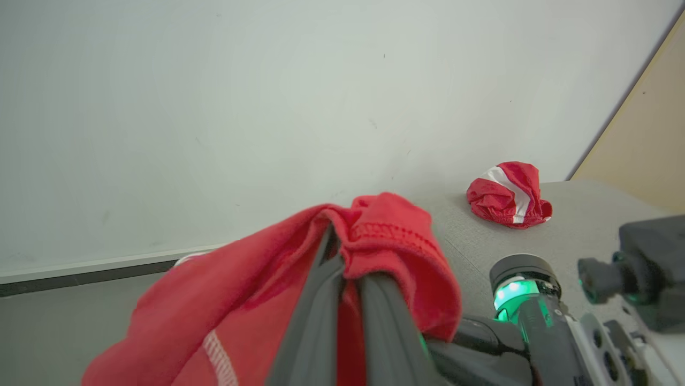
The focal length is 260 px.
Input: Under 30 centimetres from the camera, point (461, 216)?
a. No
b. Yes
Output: a
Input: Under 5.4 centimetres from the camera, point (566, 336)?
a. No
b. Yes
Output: a
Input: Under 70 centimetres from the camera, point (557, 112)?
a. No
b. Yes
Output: a
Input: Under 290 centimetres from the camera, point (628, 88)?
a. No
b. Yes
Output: b
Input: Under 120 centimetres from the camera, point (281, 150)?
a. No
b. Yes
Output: b
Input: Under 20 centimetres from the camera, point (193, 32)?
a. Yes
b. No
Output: b
